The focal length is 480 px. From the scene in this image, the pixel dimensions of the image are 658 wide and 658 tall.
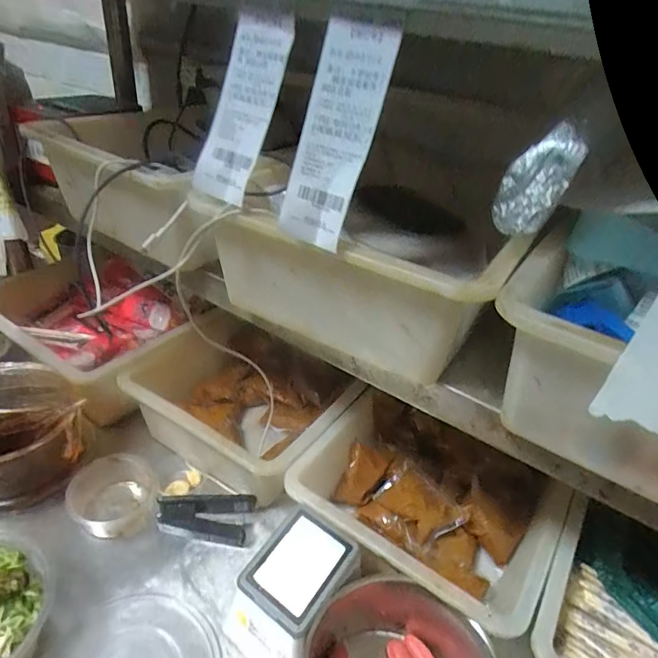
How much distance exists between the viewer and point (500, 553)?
0.591 meters

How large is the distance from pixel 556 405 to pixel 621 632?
0.336 meters

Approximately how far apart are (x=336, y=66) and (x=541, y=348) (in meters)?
0.232

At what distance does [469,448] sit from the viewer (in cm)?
66.2

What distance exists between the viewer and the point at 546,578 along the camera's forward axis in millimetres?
479

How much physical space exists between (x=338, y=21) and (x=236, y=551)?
0.552 m

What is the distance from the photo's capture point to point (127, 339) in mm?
812

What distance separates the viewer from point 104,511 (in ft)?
2.063

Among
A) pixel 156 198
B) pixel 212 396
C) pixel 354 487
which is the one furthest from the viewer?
pixel 212 396

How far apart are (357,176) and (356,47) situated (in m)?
0.081

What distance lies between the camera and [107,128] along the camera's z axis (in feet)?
2.213

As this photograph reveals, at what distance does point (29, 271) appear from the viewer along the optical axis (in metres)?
0.869

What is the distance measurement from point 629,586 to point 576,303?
1.030ft

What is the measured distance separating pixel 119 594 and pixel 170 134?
0.606 metres

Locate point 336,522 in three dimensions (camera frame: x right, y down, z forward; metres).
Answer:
(0.008, 0.207, 0.514)

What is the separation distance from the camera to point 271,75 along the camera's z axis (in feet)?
1.175

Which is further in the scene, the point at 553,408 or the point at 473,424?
the point at 473,424

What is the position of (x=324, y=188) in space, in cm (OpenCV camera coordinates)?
(-0.4, -10.2, 34.9)

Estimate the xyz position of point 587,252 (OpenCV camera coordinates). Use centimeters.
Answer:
(21.5, -6.4, 40.1)

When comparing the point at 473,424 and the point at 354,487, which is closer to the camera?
the point at 473,424

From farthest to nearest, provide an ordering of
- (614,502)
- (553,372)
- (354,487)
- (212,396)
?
(212,396) → (354,487) → (614,502) → (553,372)

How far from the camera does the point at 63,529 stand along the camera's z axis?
59.4 centimetres

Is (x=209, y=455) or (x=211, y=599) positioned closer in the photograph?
(x=211, y=599)
